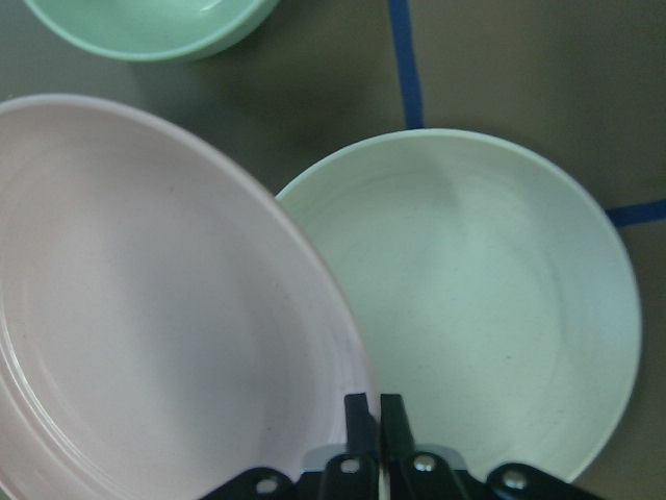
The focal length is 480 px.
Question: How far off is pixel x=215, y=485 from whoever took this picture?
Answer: 19.2cm

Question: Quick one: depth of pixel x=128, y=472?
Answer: 20.0cm

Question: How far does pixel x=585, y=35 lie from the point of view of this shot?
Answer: 23.3cm

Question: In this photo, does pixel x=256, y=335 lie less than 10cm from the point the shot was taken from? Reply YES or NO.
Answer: NO

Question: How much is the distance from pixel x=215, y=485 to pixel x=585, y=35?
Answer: 26.3cm

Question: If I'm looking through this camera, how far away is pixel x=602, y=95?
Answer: 23.6cm

